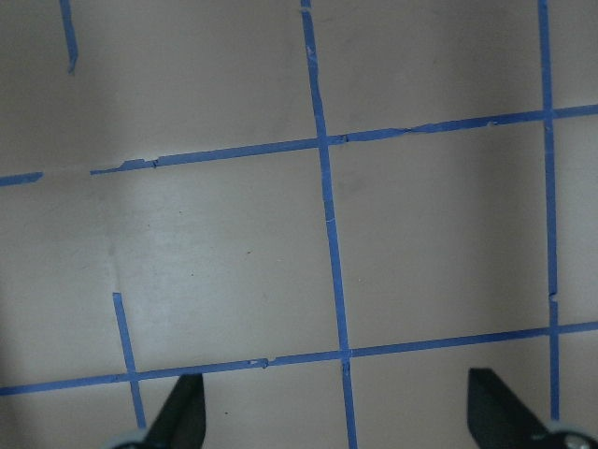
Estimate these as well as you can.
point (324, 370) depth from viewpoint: 19.8in
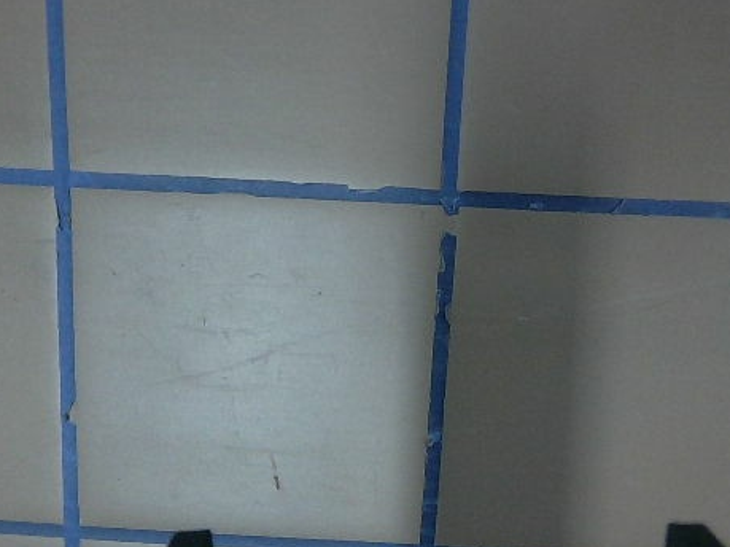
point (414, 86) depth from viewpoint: 17.4in
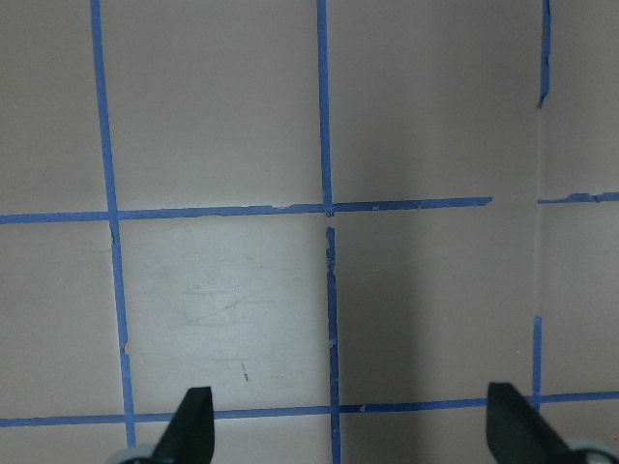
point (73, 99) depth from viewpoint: 19.0in
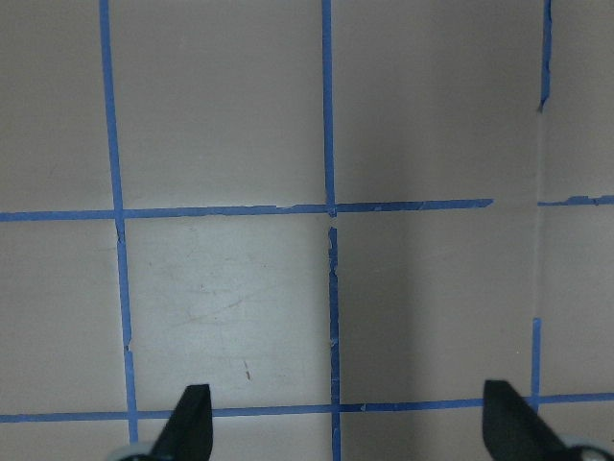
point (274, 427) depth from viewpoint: 21.0in
